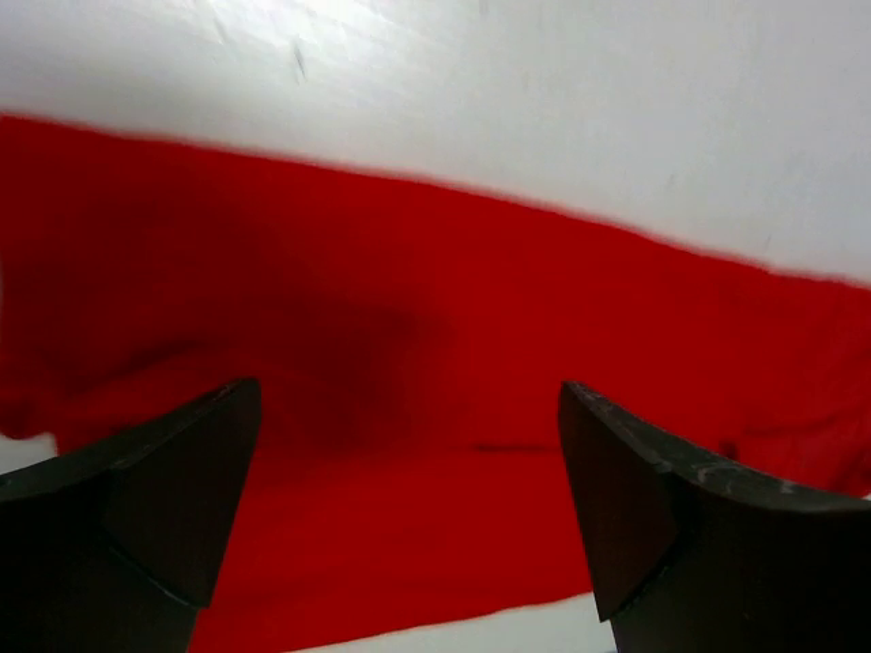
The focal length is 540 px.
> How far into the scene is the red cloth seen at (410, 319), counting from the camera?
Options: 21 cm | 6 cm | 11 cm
21 cm
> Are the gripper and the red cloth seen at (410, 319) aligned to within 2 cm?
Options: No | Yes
No
